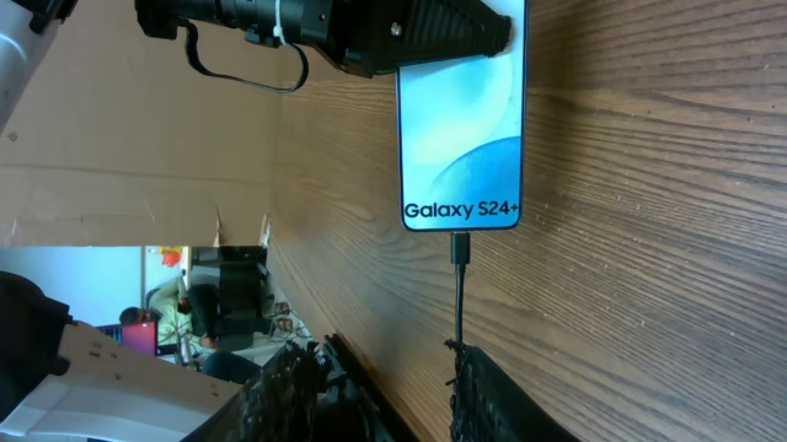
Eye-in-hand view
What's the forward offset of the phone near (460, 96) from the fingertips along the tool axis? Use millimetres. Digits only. 166
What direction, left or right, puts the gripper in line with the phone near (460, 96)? right
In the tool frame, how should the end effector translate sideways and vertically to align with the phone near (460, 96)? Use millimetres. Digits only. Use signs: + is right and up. 39, 40
